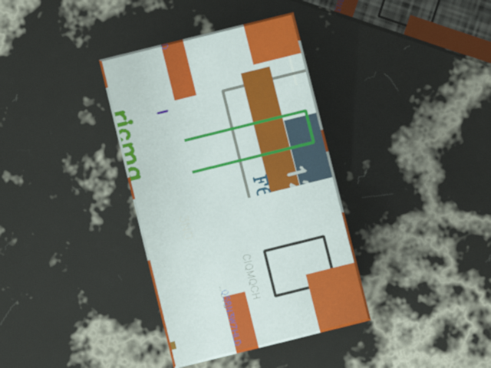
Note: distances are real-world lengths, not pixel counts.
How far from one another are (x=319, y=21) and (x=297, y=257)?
18.0 cm

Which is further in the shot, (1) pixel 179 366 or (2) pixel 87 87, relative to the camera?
(2) pixel 87 87

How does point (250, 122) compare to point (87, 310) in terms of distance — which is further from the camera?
point (87, 310)

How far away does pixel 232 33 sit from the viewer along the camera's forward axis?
1.626 feet

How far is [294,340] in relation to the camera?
2.087 feet

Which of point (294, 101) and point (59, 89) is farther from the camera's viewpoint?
point (59, 89)

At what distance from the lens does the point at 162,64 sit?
495mm

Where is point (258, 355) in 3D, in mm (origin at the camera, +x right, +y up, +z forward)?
(5, -69, 636)

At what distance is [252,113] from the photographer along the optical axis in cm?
49.4

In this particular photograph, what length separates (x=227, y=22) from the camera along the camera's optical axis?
2.121 feet

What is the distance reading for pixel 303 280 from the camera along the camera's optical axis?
490 mm

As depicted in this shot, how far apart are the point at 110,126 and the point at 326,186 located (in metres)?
0.17

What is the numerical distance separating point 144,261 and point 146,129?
0.504ft

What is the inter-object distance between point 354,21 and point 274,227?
0.584ft

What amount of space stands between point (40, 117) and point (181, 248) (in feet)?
0.56

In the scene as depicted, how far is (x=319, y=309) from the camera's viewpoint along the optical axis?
1.604ft

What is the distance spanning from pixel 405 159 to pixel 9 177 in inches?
6.30

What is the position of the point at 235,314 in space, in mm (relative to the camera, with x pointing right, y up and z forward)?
(-3, -40, 489)

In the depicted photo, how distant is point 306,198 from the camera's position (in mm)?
491

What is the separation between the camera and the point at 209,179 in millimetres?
492

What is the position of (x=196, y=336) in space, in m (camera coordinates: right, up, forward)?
(-0.015, -0.047, 0.488)
